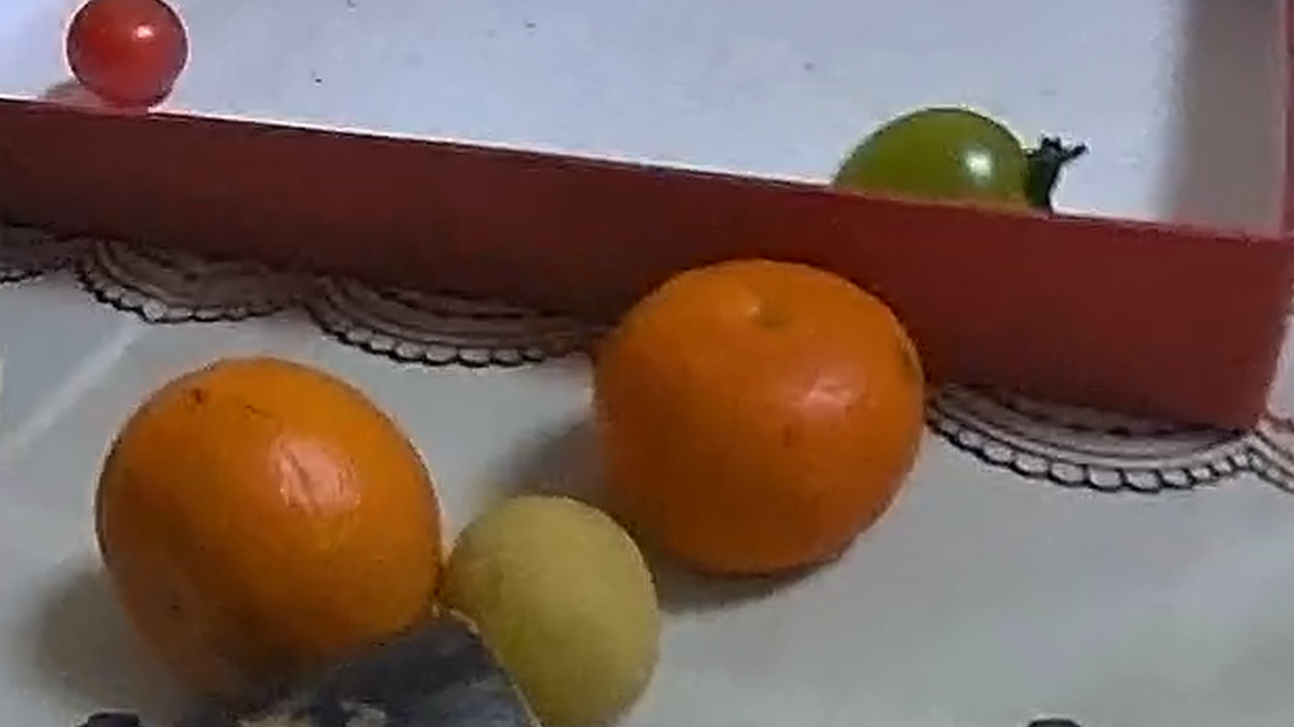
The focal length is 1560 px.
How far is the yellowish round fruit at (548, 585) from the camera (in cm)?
18.3
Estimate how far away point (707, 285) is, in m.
0.21
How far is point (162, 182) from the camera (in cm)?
27.2
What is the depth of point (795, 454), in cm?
19.2
